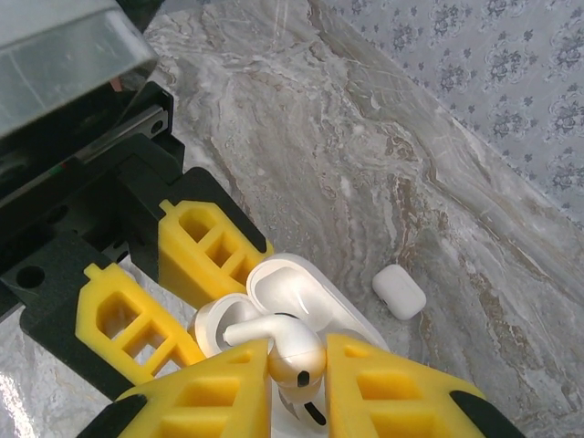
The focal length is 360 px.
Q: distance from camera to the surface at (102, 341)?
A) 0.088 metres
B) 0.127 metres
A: A
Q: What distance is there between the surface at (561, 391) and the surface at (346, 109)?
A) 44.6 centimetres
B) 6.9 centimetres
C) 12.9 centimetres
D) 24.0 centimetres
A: A
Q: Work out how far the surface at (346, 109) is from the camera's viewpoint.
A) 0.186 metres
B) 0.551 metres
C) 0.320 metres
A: B
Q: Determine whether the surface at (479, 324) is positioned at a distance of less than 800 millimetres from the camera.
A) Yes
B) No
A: A
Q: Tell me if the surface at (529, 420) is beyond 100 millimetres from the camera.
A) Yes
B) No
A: A
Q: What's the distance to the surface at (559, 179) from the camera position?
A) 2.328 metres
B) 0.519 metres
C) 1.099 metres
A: B
